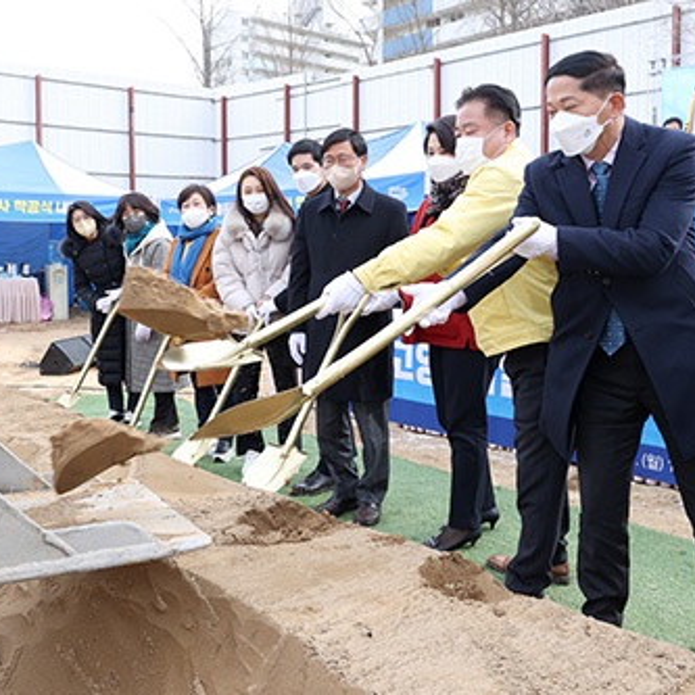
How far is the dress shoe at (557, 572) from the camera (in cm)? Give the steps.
Edge pixels: (485, 566), (571, 573)
Physical size parallel to the image plane ~ 29.9 cm
Size in the image = sqrt((571 - 485)**2 + (573 - 566)**2) = 86 px
Focal length ~ 900 px
Distance = focal length * physical size / size in the image = 900 * 29.9 / 86 = 312.9 cm
